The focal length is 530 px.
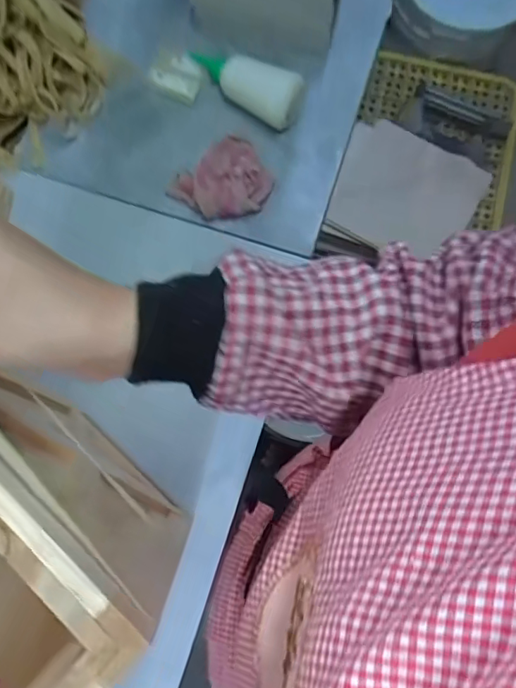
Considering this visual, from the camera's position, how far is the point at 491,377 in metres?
0.190

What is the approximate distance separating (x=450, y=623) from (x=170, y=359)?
189mm

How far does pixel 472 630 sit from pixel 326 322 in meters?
0.161

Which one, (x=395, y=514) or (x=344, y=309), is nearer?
(x=395, y=514)

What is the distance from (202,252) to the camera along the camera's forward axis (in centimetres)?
67.6

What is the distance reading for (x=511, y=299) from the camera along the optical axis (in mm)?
263

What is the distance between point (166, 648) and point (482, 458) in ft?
1.672

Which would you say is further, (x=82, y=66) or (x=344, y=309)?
(x=82, y=66)

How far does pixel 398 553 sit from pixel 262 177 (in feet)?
1.842

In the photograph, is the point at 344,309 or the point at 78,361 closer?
the point at 78,361

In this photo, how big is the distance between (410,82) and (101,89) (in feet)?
2.497

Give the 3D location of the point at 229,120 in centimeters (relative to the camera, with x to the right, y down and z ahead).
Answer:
(-3.7, -29.1, 68.5)

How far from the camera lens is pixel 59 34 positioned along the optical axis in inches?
24.97

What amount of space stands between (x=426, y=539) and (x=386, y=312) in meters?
0.131

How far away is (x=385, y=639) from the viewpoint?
15.0 cm

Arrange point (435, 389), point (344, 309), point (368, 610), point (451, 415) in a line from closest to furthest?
point (368, 610) < point (451, 415) < point (435, 389) < point (344, 309)

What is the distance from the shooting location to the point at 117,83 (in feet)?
2.258

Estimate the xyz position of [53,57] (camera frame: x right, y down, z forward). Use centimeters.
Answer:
(-25.0, -35.1, 64.7)

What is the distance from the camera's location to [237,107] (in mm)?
681

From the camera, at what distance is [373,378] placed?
0.936ft

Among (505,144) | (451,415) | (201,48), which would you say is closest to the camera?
(451,415)

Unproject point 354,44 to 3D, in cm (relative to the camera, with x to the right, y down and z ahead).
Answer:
(12.4, -38.4, 67.7)

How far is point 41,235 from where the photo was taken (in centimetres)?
68.4
